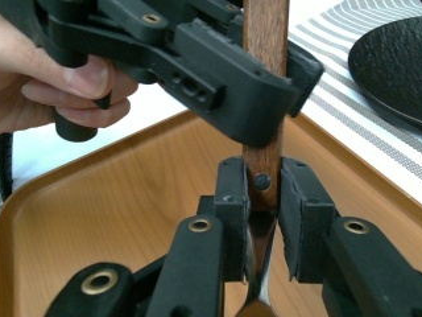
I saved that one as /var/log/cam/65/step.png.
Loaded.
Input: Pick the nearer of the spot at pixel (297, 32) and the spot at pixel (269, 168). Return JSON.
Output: {"answer": "spot at pixel (269, 168)"}
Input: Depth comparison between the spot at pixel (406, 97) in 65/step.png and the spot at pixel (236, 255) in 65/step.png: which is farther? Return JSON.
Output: {"answer": "spot at pixel (406, 97) in 65/step.png"}
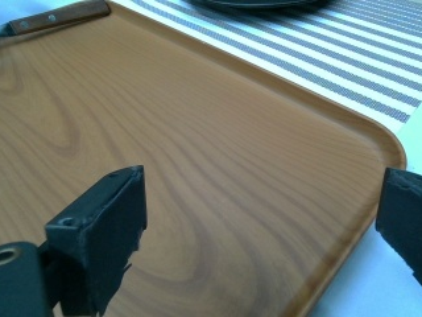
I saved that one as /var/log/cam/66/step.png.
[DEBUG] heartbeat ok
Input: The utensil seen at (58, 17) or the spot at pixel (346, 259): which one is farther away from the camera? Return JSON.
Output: {"answer": "utensil seen at (58, 17)"}
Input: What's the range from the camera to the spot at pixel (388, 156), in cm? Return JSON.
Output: {"answer_cm": 16.5}
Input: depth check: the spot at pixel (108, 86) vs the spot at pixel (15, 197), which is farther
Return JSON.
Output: {"answer": "spot at pixel (108, 86)"}
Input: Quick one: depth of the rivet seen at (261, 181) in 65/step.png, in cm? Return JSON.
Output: {"answer_cm": 8.8}
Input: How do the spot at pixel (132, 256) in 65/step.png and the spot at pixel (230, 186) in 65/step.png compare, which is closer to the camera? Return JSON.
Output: {"answer": "spot at pixel (230, 186) in 65/step.png"}
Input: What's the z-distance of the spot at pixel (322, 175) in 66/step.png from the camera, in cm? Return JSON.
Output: {"answer_cm": 16.3}
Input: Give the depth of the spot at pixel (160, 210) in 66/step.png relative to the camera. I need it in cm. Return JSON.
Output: {"answer_cm": 15.8}
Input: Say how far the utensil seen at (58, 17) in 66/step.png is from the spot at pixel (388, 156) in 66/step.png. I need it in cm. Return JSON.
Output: {"answer_cm": 34.4}
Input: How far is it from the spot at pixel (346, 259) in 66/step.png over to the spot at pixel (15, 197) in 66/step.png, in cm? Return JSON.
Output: {"answer_cm": 18.3}
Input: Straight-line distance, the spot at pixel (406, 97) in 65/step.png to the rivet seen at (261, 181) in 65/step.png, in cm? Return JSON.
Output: {"answer_cm": 24.2}
